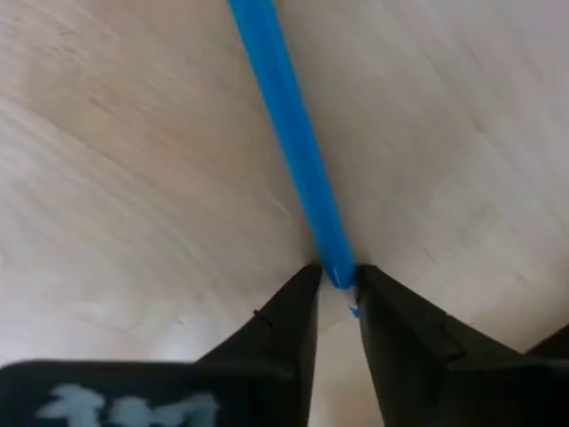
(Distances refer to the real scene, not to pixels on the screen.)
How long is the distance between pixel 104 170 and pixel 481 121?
76mm

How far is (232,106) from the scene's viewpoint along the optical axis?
71mm

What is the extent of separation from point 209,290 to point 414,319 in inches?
1.93

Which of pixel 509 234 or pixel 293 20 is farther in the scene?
pixel 509 234

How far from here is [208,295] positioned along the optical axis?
0.095m

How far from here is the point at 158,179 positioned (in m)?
0.078

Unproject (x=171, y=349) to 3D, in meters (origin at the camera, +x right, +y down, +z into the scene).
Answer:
(-0.031, 0.037, 0.105)

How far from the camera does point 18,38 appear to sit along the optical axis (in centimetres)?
6.4

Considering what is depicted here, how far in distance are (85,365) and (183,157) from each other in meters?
0.048

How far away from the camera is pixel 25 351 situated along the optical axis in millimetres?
104

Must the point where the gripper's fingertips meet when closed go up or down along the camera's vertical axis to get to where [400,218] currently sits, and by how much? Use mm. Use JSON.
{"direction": "up", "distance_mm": 18}

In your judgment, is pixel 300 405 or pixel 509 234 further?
pixel 509 234

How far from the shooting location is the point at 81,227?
0.084 m

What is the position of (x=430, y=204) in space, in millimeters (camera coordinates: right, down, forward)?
(32, -2, 83)

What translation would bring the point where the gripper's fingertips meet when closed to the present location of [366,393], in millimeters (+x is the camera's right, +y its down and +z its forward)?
(12, 38, 11)

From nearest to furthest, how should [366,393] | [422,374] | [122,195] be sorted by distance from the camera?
[422,374], [122,195], [366,393]

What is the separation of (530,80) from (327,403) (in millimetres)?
106

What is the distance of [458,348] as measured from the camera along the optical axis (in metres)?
0.059

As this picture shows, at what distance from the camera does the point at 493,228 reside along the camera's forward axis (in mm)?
87

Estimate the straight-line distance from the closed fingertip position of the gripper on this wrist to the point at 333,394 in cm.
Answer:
3.9

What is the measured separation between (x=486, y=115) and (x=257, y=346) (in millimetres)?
61

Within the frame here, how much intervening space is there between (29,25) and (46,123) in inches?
0.66

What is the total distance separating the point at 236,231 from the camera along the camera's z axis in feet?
0.281

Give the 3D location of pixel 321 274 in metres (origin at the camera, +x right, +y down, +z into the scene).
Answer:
(0.009, 0.015, 0.094)

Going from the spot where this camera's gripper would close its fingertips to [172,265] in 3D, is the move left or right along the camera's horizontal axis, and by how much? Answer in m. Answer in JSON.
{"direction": "left", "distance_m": 0.041}

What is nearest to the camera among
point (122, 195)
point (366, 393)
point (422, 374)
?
point (422, 374)
